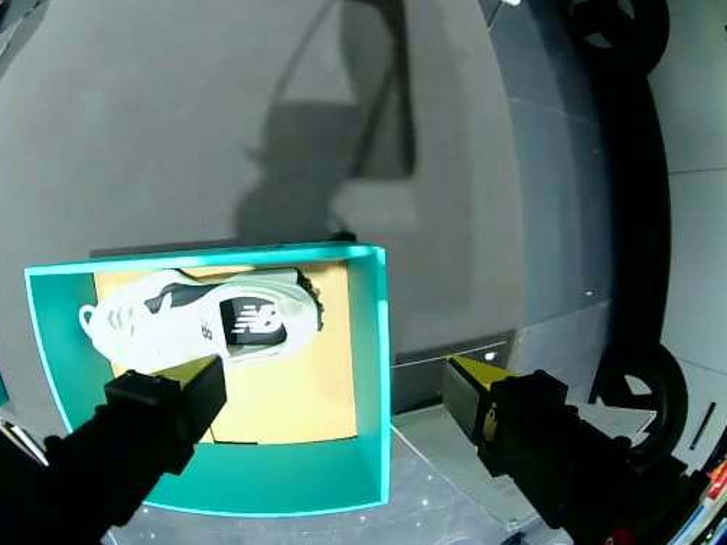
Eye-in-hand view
From the lens, the surface at (437, 32) is about 36.8 centimeters away.
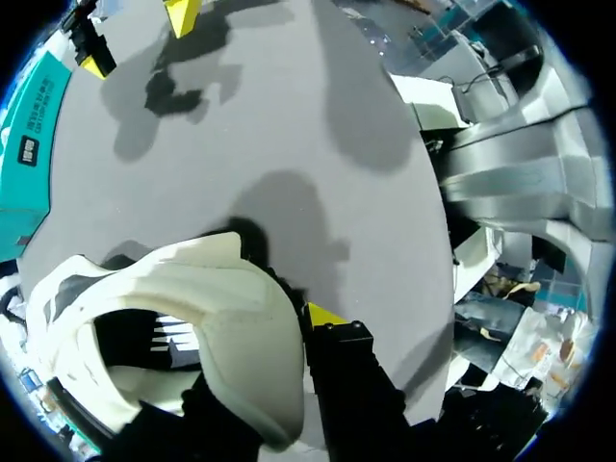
From the lens, the surface at (237, 115) is about 19.8 centimeters away.
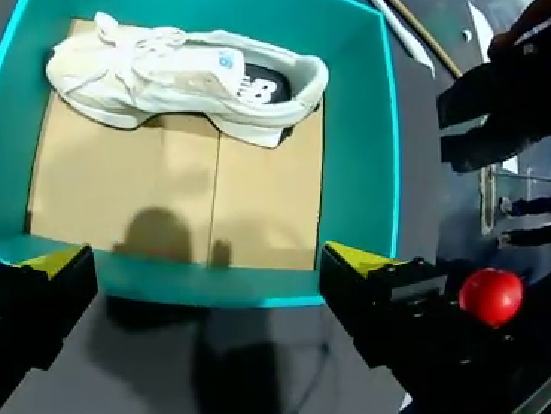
From the lens, the surface at (131, 90) is about 24.3 centimeters away.
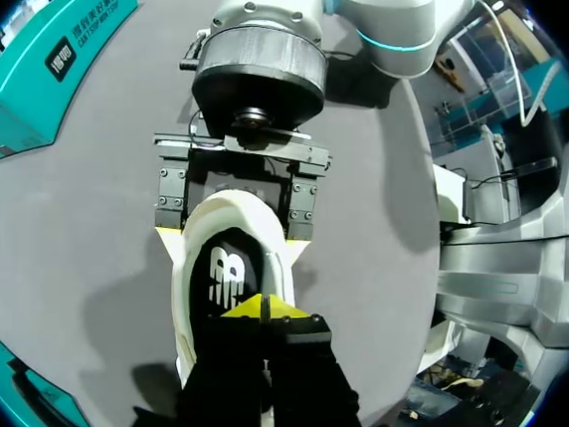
From the lens, the surface at (172, 206) is about 13.7 centimeters away.
